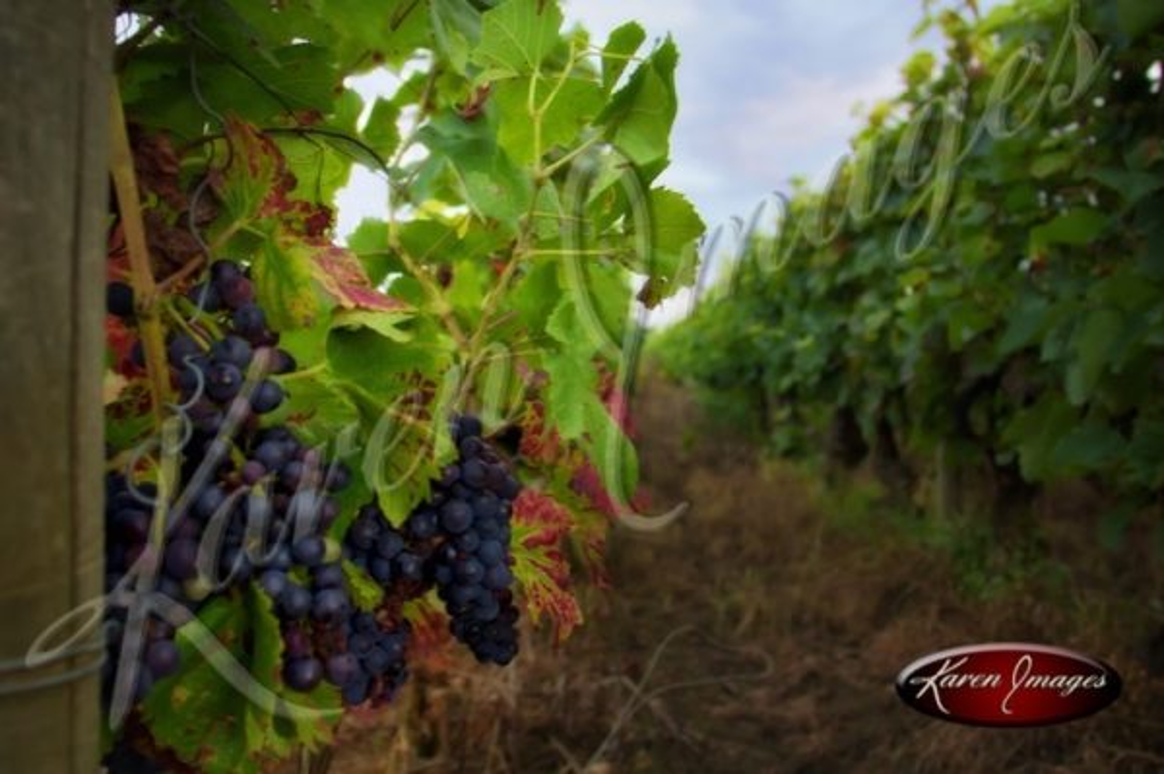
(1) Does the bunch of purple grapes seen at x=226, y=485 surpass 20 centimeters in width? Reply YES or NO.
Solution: NO
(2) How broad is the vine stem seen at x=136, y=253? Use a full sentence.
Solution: In reality, the vine stem seen at x=136, y=253 is 0.9 centimeters wide.
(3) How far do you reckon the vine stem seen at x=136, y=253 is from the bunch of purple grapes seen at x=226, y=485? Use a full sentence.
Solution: The straight-line distance between the vine stem seen at x=136, y=253 and the bunch of purple grapes seen at x=226, y=485 is 12.2 centimeters.
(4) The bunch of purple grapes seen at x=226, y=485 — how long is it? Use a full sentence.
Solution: In real life, the bunch of purple grapes seen at x=226, y=485 is about 21.2 centimeters long.
